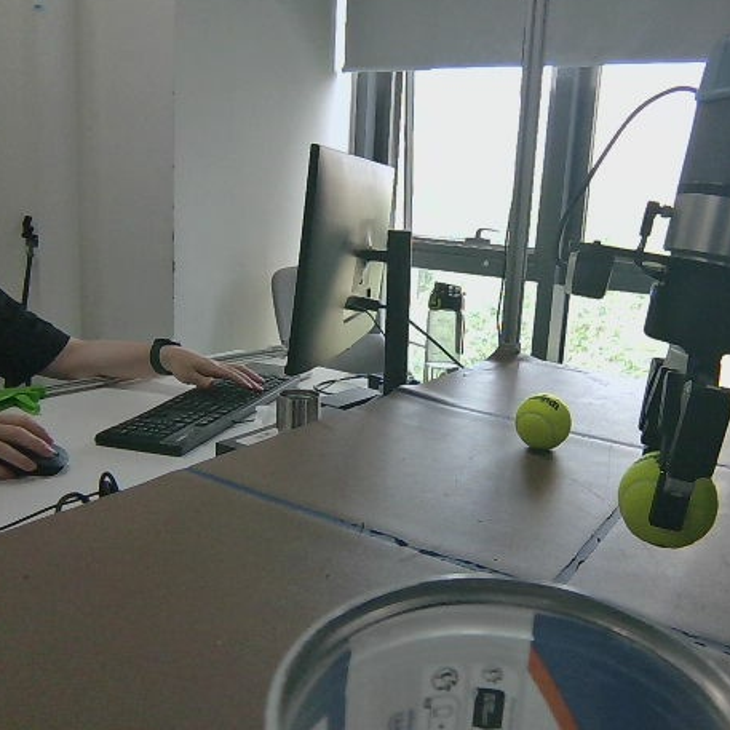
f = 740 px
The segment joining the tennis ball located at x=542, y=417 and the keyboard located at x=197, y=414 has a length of 62 centimetres.
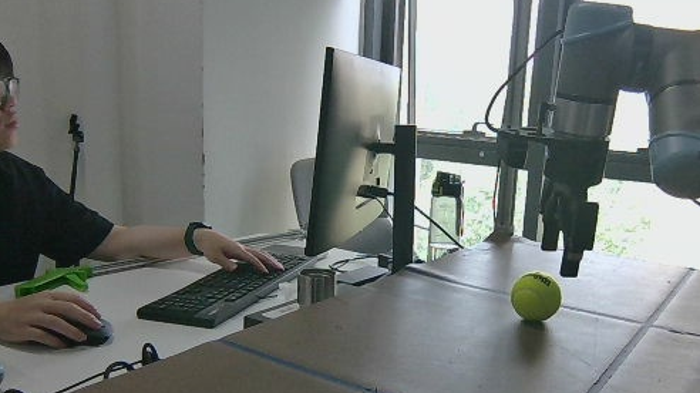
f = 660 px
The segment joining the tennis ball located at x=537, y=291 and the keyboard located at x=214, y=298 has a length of 60 centimetres.
